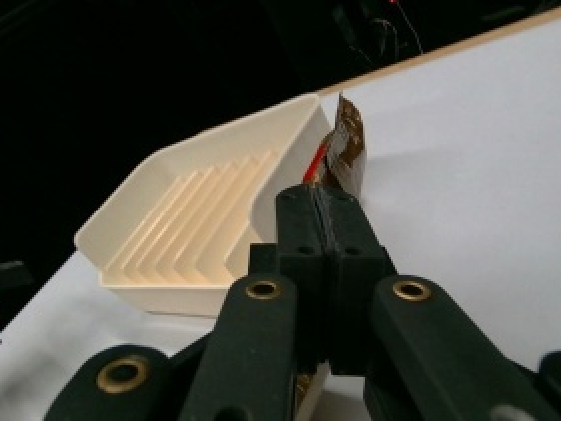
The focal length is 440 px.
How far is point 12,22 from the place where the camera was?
1114mm

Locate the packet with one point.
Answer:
[342,150]

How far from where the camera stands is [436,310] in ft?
0.220

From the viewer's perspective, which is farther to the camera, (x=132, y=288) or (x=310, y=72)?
(x=310, y=72)

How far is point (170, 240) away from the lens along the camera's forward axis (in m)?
0.354

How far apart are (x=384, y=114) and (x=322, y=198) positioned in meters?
0.347

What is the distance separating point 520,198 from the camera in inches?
10.17

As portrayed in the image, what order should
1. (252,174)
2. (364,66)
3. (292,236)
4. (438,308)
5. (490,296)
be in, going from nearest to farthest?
(438,308)
(292,236)
(490,296)
(252,174)
(364,66)

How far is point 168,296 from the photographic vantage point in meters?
0.330

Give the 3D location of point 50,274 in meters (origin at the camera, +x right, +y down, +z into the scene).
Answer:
(-0.684, 0.190, 1.281)

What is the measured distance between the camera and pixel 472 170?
11.79 inches

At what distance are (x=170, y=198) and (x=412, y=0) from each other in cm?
186.2

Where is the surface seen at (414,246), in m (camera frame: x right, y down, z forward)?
(0.085, 0.023, 0.278)

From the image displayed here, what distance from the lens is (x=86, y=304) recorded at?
0.498 m

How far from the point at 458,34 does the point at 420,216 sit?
1.714 metres

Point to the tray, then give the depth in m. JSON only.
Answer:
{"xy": [182, 180], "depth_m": 0.442}

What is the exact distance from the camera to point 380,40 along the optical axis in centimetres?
193.5

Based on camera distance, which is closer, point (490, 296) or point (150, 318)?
point (490, 296)

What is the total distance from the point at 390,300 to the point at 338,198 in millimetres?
43
